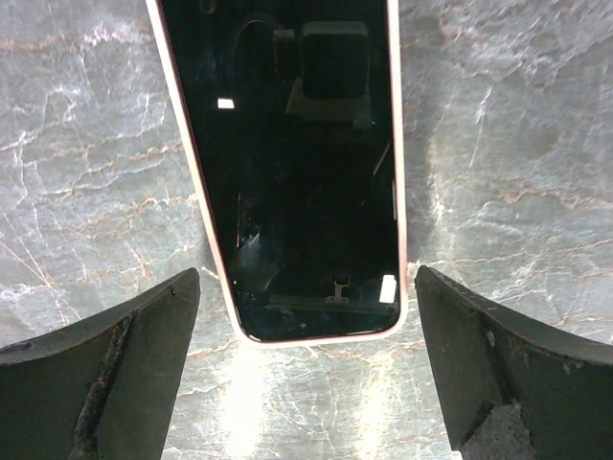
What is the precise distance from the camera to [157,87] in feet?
0.443

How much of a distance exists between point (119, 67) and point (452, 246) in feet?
0.475

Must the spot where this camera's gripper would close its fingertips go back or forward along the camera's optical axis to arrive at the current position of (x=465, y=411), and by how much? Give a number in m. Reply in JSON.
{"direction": "back", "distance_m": 0.046}

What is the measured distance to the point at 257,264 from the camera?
0.508 ft

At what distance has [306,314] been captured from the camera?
16.3cm

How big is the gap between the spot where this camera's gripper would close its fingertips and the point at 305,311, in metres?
0.021

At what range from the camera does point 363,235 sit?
0.148 m

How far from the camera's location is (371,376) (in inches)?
7.34

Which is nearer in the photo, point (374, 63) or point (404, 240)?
point (374, 63)

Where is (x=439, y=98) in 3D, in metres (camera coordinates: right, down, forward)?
(0.045, -0.047, 0.133)

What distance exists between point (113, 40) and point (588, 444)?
16.7cm

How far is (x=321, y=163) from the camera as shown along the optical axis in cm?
13.8

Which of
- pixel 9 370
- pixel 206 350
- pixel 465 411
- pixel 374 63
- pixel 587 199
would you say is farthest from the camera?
pixel 206 350

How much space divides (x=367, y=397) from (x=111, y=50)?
189 millimetres

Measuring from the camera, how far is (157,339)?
109 mm

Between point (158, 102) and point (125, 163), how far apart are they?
1.12 inches

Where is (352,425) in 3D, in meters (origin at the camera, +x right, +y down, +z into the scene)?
(0.022, 0.104, 0.201)

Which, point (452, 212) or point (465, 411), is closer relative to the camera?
point (465, 411)

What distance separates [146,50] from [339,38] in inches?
2.66

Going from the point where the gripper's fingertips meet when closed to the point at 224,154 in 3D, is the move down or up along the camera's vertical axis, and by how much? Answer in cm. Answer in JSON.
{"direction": "up", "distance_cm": 4.7}

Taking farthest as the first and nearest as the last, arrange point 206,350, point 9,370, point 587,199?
point 206,350 > point 587,199 > point 9,370

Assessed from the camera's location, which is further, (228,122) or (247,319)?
(247,319)

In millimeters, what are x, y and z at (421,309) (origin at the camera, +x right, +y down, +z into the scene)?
(42, 30, 145)

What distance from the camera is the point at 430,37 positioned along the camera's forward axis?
125 millimetres

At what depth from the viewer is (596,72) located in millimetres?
127

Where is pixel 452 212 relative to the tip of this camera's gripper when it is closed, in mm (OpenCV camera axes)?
(58, -26, 1)

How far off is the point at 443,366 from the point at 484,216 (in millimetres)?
64
